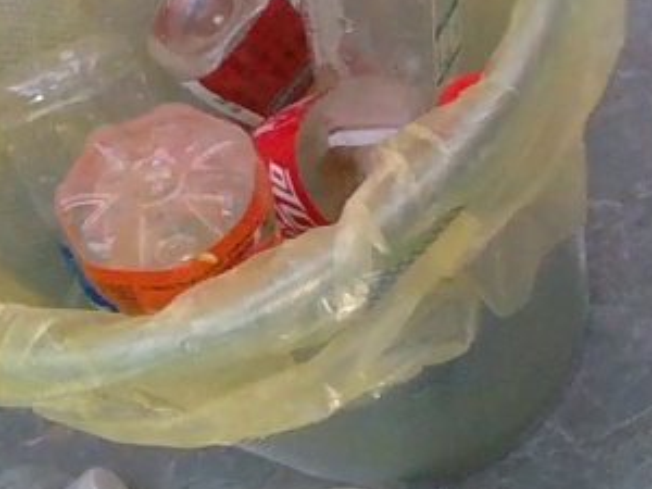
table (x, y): Not visible
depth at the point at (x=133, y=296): 255 millimeters
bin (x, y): (x=550, y=31)
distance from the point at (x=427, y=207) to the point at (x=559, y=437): 277 millimeters
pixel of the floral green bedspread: Can't see any floral green bedspread
